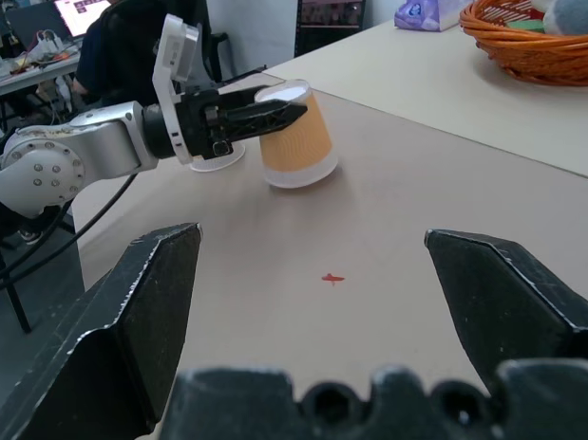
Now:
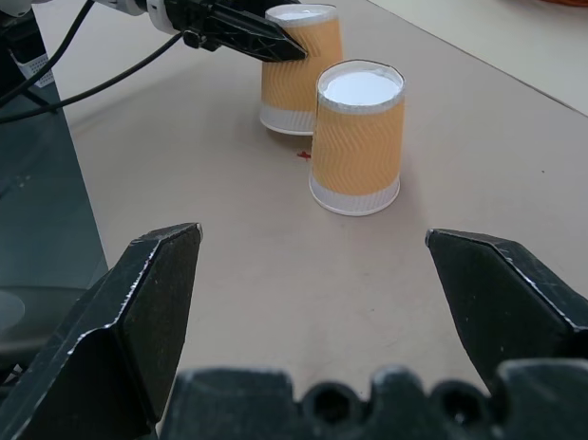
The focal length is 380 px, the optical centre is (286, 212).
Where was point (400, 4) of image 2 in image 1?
[402, 106]
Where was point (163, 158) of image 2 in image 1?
hidden
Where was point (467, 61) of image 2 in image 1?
[484, 150]
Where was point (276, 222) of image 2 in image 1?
[303, 357]
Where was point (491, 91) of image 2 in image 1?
[519, 177]
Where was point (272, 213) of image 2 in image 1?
[296, 347]
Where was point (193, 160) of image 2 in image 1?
[206, 290]
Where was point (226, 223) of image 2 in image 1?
[245, 363]
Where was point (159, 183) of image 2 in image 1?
hidden
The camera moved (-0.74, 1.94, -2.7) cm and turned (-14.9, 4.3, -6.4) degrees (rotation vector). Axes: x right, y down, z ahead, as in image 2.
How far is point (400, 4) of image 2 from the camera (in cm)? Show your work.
Same point in image 1: (402, 106)
Lens distortion: small
With the camera's turn undone = (402, 106) rotated by (14.9, -4.3, 6.4) degrees = (400, 6)
Disparity in y = 6 - 4 = 2 px, too small to triangulate
Depth by eye ≈ 47.4 cm
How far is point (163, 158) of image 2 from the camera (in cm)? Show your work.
Same point in image 1: hidden, so can't triangulate
Depth by eye ≈ 32.5 cm
